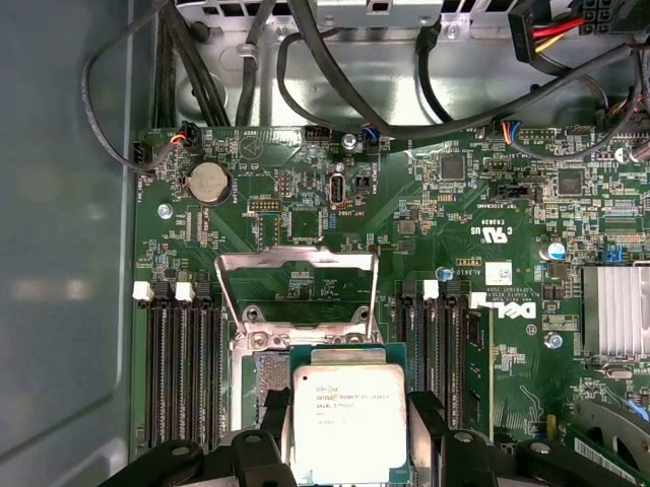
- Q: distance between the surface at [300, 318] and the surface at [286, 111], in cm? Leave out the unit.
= 11.3
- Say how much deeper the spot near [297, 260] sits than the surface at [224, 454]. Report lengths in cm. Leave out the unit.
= 9.3
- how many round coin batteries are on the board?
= just one
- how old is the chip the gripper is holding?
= can't tell from a photo
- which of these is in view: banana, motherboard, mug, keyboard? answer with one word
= motherboard
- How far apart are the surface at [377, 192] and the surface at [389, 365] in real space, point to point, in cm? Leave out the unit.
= 8.9
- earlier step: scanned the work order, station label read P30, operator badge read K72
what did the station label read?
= the station label read P30.
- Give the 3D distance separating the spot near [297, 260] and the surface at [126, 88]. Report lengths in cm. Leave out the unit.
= 12.3
